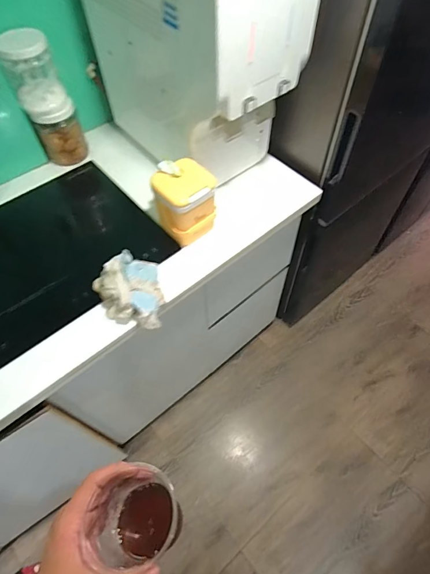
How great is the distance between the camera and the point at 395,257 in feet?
6.704

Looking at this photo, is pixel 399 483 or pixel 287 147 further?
pixel 399 483

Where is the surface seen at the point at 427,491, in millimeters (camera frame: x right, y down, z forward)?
(865, 832, 1468)

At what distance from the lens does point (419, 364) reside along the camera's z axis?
167.3cm

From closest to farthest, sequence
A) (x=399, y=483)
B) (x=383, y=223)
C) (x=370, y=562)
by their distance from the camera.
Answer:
(x=370, y=562) → (x=399, y=483) → (x=383, y=223)

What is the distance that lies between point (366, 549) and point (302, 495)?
26.7 cm

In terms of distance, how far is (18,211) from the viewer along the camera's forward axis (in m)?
1.060

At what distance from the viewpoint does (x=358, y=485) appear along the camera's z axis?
1404 millimetres

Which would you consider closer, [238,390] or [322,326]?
[238,390]

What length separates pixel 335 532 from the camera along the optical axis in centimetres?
133.1

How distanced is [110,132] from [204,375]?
40.68 inches

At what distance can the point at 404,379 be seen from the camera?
1641mm

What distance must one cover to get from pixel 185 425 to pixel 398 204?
4.644 ft

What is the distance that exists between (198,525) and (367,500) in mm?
654

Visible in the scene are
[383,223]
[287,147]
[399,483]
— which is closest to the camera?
[287,147]

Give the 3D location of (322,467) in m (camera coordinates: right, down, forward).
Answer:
(0.432, 0.722, 1.446)

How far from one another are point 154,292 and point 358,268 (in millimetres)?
1426

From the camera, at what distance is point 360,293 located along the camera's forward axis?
1889 mm

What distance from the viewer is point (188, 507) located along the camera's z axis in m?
1.400

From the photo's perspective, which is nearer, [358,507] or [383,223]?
[358,507]

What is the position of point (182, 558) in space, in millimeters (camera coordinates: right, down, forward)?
(-120, 996, 1323)

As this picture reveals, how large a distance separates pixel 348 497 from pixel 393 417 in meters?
0.406

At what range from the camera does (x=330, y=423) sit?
1.524 metres
